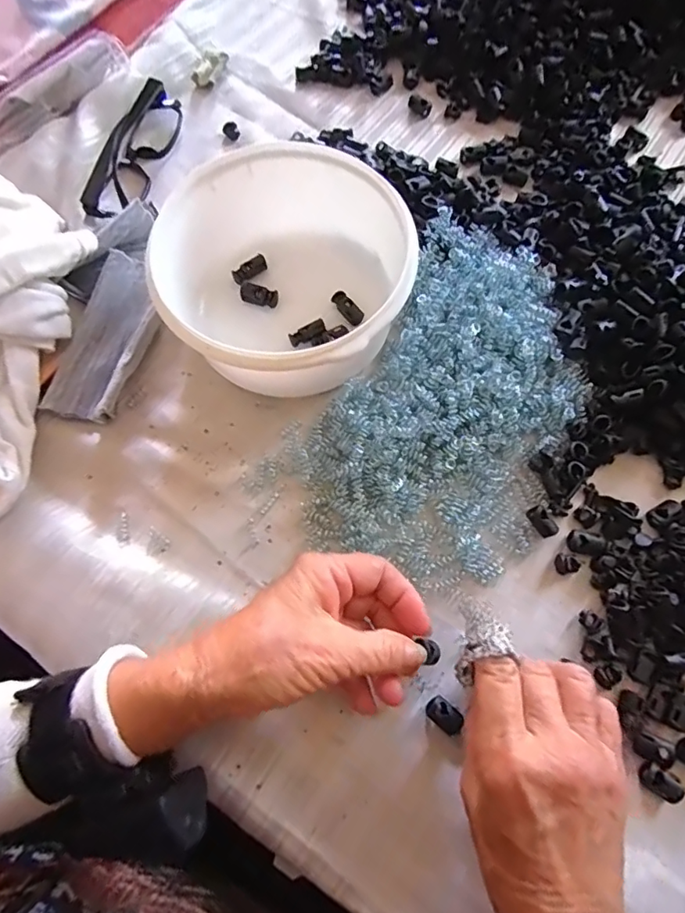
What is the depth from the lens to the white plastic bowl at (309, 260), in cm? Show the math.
Edge pixels: (145, 265), (418, 265)
Physical size parallel to the image plane ~ 18.2 cm
Apparent size = 418 - 145 = 273 px
Focal length ~ 510 px
Distance from the camera = focal length * physical size / apparent size = 510 * 18.2 / 273 = 34.0 cm
